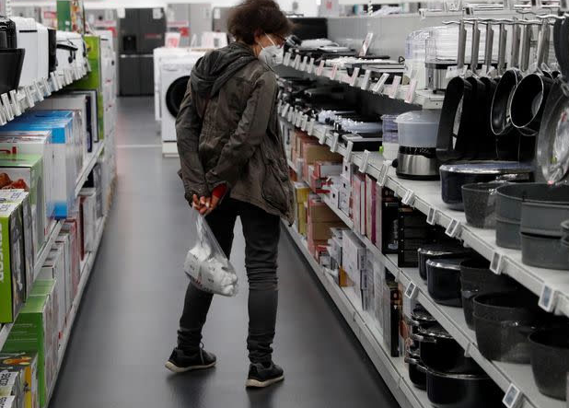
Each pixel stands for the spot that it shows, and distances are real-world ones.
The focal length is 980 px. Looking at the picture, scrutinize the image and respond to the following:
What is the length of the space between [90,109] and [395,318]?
12.5 ft

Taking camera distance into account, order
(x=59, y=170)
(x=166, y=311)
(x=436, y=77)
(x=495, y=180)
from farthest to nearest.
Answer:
(x=166, y=311), (x=59, y=170), (x=436, y=77), (x=495, y=180)

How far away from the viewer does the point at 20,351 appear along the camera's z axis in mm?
3484

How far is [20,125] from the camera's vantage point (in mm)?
4298

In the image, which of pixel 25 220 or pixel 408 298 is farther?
pixel 408 298

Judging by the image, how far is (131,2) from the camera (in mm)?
21757

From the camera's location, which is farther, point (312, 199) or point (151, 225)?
point (151, 225)

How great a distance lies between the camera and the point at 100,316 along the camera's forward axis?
5244mm

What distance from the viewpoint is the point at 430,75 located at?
137 inches

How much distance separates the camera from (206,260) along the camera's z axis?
13.0 feet

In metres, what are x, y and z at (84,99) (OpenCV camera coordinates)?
(-1.23, -0.64, 6.01)

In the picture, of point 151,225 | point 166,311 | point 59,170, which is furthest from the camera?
point 151,225

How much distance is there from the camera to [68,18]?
8199mm

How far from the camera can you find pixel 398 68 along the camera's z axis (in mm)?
4633

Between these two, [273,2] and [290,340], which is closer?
[273,2]

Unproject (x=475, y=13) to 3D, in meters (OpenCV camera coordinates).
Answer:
(0.66, -0.66, 3.37)

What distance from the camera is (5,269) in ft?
9.19

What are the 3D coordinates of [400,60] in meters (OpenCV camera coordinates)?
(0.59, -0.74, 4.99)

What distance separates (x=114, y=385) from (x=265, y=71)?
1478mm

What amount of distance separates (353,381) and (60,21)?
509 centimetres

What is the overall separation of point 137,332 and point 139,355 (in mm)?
374

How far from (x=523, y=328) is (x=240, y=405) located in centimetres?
163

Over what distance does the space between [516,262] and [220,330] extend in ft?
9.41
